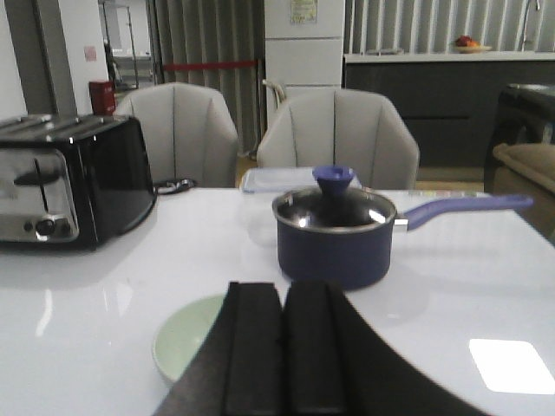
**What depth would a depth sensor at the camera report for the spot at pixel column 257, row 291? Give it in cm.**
10.9 cm

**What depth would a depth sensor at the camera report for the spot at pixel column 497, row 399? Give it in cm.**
39.8 cm

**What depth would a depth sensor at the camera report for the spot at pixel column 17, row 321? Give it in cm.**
52.0 cm

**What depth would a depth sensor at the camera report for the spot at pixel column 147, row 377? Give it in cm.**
43.1 cm

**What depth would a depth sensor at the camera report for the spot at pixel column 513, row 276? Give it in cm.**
60.3 cm

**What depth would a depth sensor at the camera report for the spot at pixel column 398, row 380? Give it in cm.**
7.7 cm

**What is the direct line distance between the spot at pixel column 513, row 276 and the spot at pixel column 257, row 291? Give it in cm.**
60.5 cm

